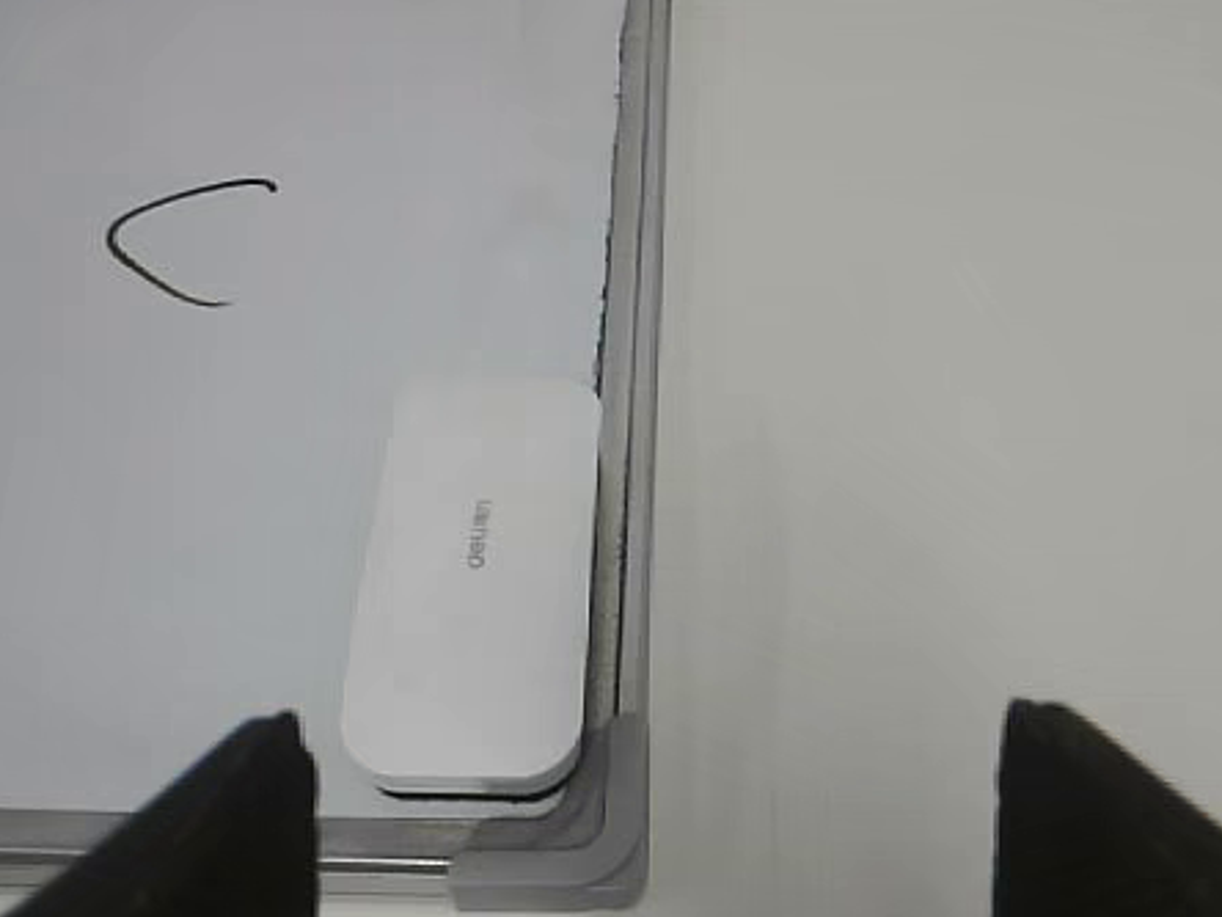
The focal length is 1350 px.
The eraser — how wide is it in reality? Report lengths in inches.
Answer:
2.4
